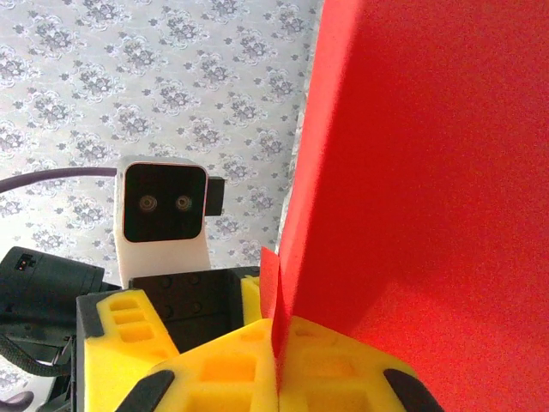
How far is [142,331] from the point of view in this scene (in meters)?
0.12

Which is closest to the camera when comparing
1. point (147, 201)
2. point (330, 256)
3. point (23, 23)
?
point (330, 256)

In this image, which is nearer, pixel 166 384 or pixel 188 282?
pixel 166 384

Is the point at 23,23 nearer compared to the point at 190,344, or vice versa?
the point at 190,344

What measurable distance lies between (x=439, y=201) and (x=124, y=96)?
1.928ft

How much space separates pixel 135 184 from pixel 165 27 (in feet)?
1.67

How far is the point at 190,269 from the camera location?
19.3 centimetres

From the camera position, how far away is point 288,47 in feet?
2.05

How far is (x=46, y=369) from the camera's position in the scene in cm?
22.7

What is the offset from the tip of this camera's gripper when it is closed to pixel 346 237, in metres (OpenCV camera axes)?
(0.025, -0.024, 0.030)

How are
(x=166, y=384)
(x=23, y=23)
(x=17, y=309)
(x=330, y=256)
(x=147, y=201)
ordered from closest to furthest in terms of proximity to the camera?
(x=166, y=384)
(x=330, y=256)
(x=147, y=201)
(x=17, y=309)
(x=23, y=23)

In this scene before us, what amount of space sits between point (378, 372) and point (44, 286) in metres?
0.22

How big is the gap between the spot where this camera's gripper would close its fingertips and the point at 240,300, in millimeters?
88

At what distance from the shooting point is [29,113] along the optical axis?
1.745 feet

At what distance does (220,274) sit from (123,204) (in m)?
0.06

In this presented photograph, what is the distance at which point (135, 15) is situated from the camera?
21.77 inches

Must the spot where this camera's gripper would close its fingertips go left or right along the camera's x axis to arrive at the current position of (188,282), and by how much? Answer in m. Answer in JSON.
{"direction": "left", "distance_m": 0.048}

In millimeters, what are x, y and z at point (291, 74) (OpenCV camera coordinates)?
(30, -251, 635)

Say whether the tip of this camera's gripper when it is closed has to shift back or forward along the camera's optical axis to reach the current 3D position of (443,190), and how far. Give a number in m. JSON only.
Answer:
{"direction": "forward", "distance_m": 0.022}

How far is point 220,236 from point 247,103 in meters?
0.26

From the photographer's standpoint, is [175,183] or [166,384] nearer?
[166,384]

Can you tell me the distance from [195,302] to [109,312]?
5.9cm

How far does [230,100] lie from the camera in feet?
2.03

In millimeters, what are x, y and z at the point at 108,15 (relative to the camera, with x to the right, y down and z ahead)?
(-274, -314, 543)

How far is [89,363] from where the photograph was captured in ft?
0.34

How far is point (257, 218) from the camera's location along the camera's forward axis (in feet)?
2.24

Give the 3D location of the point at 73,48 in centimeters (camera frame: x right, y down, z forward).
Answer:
(-33.0, -25.7, 54.1)
